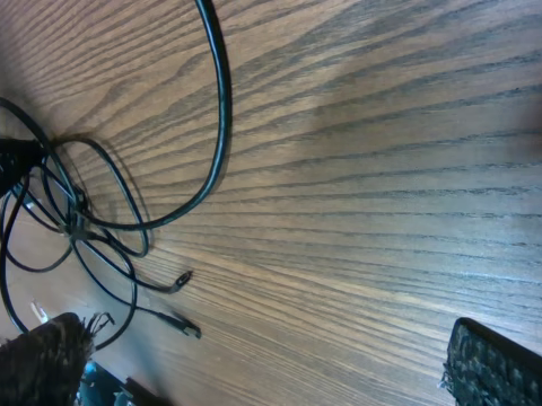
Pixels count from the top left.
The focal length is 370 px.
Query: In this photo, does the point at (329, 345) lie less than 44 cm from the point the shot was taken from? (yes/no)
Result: yes
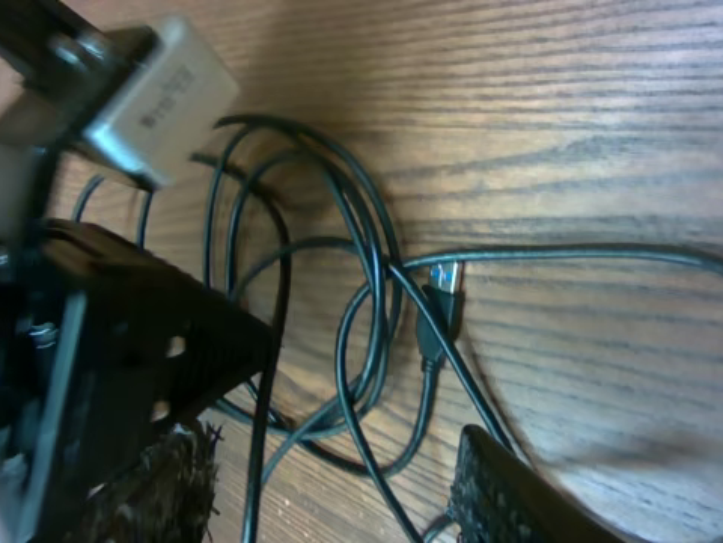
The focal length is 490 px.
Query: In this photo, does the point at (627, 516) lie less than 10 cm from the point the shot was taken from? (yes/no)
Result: no
